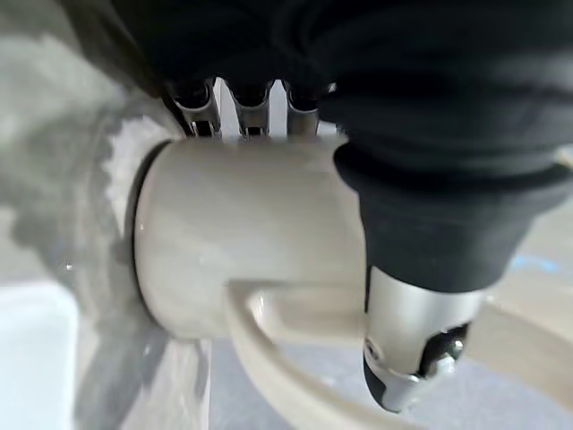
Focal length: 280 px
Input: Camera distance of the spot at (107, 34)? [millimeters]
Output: 73 mm
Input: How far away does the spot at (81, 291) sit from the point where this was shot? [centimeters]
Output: 7.3 cm
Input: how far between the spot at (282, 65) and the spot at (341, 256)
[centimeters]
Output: 5.7 cm
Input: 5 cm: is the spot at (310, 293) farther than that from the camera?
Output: Yes
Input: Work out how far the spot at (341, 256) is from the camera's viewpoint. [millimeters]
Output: 89 mm
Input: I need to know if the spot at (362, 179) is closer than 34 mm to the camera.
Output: No
